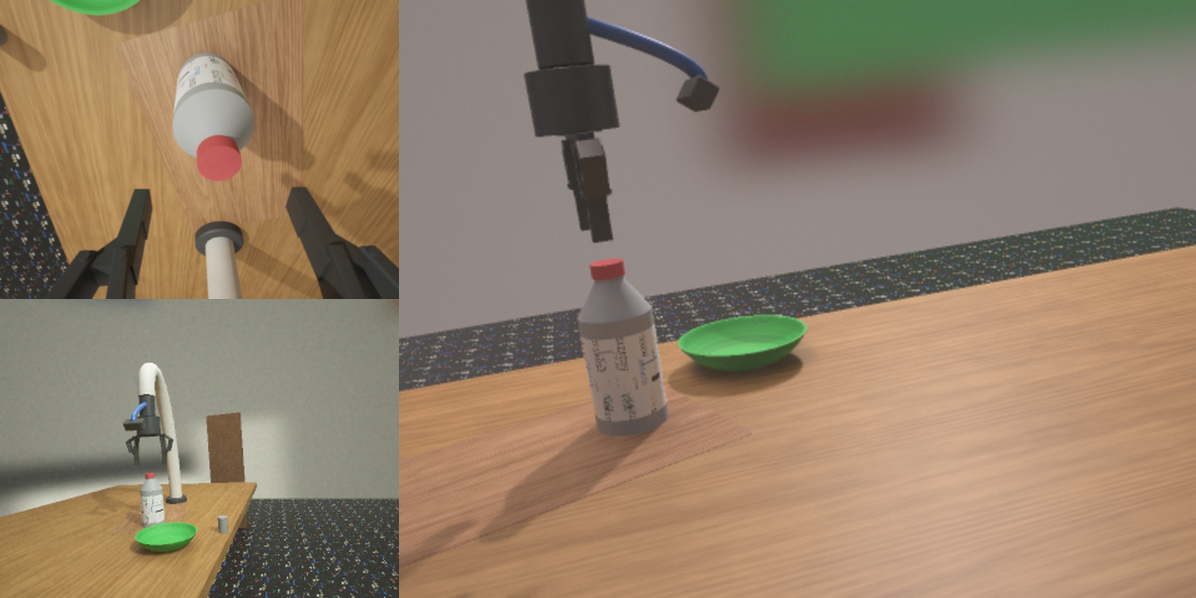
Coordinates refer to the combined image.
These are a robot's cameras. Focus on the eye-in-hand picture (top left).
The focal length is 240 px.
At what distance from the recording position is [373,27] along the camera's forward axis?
0.856 ft

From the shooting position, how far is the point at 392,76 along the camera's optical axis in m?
0.293

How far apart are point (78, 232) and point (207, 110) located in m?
0.392

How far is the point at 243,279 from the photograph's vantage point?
22.04 inches

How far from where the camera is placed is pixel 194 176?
0.374m

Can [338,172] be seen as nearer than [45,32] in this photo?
No

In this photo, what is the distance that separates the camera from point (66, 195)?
1.277ft

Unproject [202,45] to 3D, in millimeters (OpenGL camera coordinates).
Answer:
(4, 113, -266)

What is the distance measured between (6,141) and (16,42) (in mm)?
1476

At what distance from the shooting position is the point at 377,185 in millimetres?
400

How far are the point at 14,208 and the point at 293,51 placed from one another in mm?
2103

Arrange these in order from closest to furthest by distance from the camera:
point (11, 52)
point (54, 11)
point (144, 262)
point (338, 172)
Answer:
point (54, 11)
point (11, 52)
point (338, 172)
point (144, 262)

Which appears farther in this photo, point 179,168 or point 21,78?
point 179,168

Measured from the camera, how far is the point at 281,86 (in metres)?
0.295

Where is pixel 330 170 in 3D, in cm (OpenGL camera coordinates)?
(20.4, -3.3, -37.8)

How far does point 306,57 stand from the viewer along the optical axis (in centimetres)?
27.7

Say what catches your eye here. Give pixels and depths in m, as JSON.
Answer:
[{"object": "bottle", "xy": [212, 116], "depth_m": 0.173}]

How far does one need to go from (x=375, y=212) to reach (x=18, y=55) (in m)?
0.586
